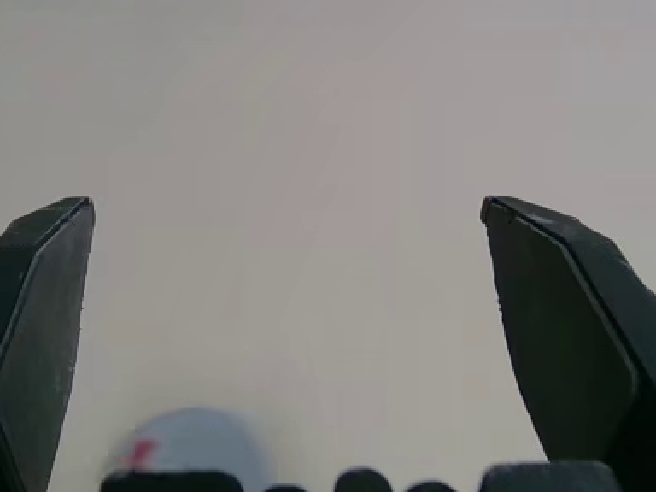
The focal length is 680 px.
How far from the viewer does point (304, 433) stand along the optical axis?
21.4 centimetres

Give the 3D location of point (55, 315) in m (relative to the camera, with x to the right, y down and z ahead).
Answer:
(-0.041, 0.011, 0.099)

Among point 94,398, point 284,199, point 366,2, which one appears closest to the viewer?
point 94,398

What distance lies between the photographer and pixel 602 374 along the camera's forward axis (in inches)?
3.65

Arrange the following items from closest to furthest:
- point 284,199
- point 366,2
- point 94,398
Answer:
point 94,398
point 284,199
point 366,2

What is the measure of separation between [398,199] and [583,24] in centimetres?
21.6

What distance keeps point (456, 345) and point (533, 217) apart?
0.135m

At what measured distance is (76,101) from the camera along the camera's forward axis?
34.7 cm

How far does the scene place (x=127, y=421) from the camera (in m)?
0.213

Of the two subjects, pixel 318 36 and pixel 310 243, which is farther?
pixel 318 36

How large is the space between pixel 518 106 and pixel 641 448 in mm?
298

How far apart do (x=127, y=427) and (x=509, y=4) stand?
1.207ft

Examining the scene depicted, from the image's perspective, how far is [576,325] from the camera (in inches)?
3.91

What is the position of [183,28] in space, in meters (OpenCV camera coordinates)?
(-0.090, -0.137, 0.406)

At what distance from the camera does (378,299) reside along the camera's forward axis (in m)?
0.259

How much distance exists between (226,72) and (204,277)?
0.518 ft

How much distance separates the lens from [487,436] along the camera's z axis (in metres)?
0.217

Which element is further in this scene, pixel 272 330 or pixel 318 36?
pixel 318 36

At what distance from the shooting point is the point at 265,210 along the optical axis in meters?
0.296

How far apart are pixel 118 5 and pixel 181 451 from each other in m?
0.322

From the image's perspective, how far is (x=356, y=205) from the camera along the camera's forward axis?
301mm

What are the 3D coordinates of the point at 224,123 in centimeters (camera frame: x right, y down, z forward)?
(-5.4, -6.3, 34.2)

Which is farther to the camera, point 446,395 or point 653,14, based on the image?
point 653,14
